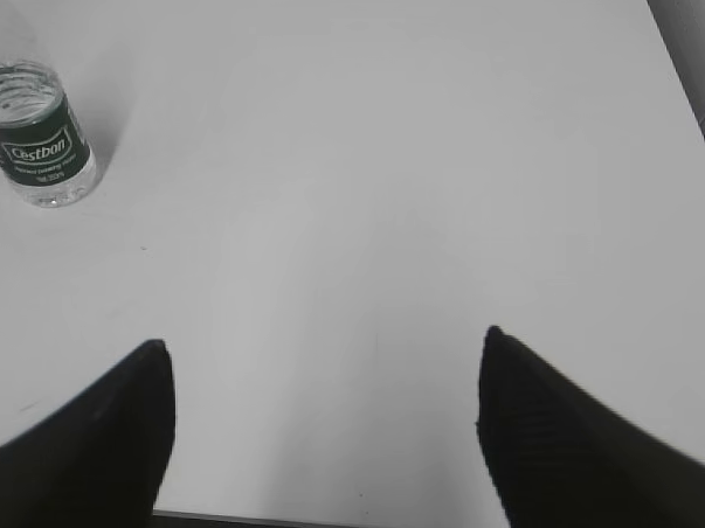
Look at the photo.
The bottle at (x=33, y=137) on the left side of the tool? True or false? true
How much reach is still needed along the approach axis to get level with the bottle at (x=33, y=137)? 26.4 centimetres
